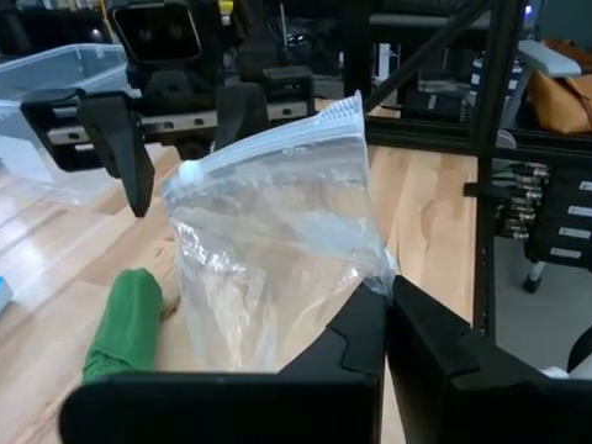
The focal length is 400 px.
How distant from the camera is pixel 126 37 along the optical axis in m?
0.248

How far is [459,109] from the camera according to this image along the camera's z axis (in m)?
0.684

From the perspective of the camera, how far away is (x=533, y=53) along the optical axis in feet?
3.616

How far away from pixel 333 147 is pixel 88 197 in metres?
0.545

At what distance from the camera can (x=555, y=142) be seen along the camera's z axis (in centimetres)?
57.5

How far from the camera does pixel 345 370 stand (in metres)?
0.058

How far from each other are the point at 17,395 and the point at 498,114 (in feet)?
2.053

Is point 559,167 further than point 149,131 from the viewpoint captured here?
Yes

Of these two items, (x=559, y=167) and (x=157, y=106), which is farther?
(x=559, y=167)

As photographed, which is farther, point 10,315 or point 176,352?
point 10,315

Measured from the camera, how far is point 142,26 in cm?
24.3

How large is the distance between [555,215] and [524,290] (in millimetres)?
877

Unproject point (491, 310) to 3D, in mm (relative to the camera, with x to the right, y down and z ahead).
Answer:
(189, 85, 366)

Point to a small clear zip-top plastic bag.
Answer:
(276, 241)

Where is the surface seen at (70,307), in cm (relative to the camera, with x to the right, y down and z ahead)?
(-22.2, 8.5, 41.6)

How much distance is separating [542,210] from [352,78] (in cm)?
55.8

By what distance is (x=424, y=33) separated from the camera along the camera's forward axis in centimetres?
88.6

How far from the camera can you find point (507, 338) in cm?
119.0
